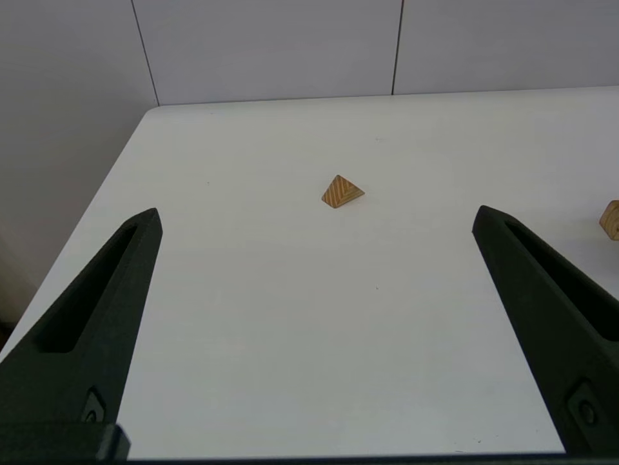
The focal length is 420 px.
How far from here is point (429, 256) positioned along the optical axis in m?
0.408

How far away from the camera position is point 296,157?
1.828ft

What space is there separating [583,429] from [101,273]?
0.101 m

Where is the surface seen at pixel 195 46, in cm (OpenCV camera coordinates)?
(-17.8, -29.1, 64.5)

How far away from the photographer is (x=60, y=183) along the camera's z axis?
31.38 inches

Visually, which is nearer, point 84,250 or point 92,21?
point 84,250

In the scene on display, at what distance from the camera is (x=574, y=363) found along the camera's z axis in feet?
0.265

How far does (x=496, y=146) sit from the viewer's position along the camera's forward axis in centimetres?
57.0

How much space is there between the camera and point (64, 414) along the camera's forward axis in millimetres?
60

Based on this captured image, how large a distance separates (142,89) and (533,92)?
65.3 cm

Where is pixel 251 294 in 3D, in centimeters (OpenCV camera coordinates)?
(-5.2, 5.6, 37.3)

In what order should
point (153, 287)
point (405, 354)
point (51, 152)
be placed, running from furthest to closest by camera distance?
point (51, 152) → point (153, 287) → point (405, 354)

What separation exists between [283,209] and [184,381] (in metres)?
0.221

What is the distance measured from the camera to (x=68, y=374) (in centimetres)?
6.4

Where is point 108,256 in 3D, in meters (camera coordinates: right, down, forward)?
(-0.046, 0.006, 0.093)

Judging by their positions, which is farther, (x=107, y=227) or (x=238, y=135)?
(x=238, y=135)

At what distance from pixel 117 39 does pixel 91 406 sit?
2.304 ft

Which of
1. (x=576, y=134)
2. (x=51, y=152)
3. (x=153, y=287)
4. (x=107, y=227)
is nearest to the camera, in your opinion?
(x=153, y=287)

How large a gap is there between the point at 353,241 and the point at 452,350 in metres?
0.145

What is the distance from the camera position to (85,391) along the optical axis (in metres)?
0.067

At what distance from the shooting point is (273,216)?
0.460m

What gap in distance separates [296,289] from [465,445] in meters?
0.178

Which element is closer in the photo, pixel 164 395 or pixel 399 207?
pixel 164 395
